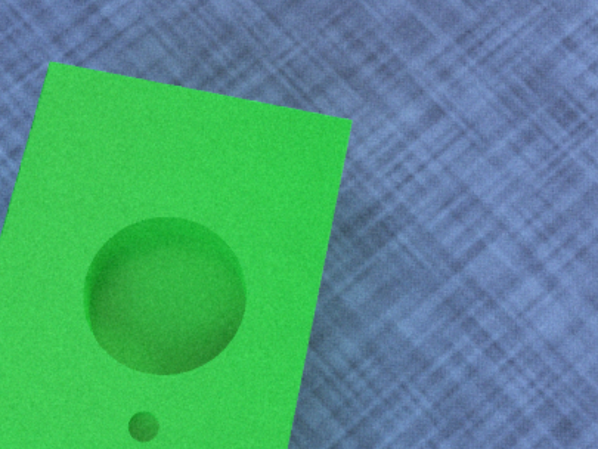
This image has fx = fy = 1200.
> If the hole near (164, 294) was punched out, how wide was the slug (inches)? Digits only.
1.7
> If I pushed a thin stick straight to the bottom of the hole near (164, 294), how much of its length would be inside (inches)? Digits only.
0.6
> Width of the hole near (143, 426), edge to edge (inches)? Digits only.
0.3
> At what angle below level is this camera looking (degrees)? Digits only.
71
